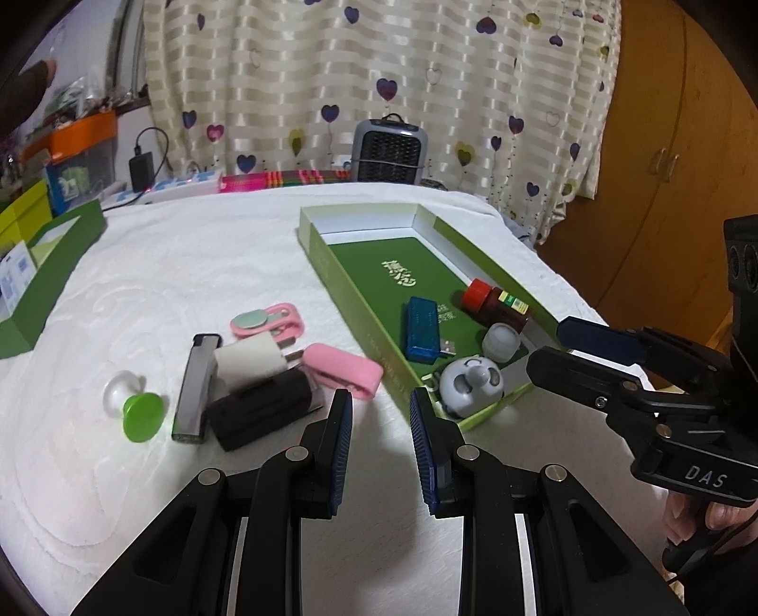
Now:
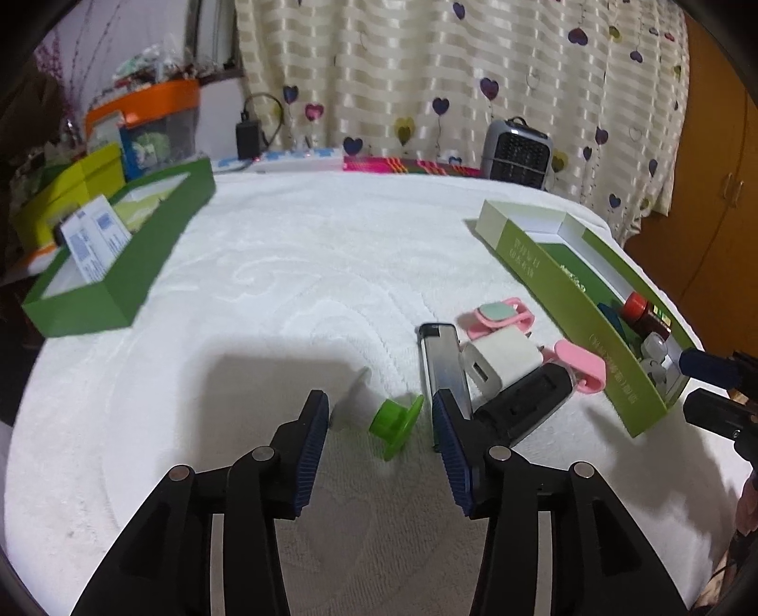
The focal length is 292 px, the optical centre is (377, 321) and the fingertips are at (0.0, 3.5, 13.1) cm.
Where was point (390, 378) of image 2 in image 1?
[161, 383]
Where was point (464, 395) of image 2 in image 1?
[202, 397]
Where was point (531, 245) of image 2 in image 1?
[323, 247]
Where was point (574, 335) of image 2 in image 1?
[359, 336]
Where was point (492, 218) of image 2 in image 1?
[304, 224]
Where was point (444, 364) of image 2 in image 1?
[196, 370]
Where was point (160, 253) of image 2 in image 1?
[55, 290]
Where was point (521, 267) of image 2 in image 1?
[322, 270]
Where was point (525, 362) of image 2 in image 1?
[260, 367]
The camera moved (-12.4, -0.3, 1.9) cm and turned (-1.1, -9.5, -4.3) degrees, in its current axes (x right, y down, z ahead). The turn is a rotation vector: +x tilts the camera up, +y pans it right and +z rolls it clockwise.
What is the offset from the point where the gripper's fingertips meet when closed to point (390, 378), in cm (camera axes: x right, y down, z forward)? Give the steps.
Same point in image 1: (161, 383)
Lens distortion: too large to triangulate
Depth ≈ 15.3 cm
Right of the camera = (x - centre x) * depth / focal length = (390 - 377) * 15.3 / 292 = 0.7 cm
Down from the camera = (y - centre y) * depth / focal length = (378 - 321) * 15.3 / 292 = 3.0 cm
From the fingertips = (right, down, depth) - fingertips = (0.7, 3.0, 15.3) - (0.0, 3.5, 13.1) = (0.7, -0.5, 2.2) cm
Would closing now pinch that exact spot? no
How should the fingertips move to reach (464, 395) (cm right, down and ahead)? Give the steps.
Same point in image 1: (202, 397)
Lens distortion: too large to triangulate
Depth ≈ 14.2 cm
Right of the camera ≈ 4.4 cm
Down from the camera ≈ 3.8 cm
From the fingertips = (right, down, depth) - fingertips = (4.4, 3.8, 14.2) - (0.0, 3.5, 13.1) = (4.4, 0.3, 1.1) cm
Would closing now pinch that exact spot? maybe
